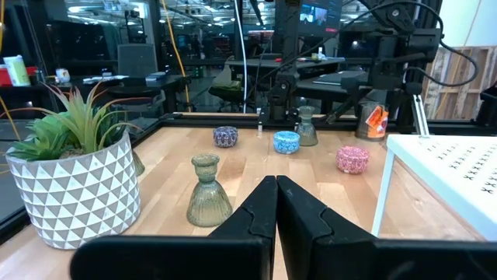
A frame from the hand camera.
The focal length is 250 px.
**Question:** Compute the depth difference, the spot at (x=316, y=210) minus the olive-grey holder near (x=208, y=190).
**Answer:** around -28.2cm

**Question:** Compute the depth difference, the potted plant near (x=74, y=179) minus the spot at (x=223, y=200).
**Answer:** around -8.1cm

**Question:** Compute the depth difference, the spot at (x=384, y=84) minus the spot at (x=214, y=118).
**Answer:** around -23.3cm

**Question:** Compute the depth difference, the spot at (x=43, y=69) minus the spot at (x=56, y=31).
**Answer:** around -43.6cm

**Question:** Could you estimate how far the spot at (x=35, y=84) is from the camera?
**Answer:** around 212.4cm

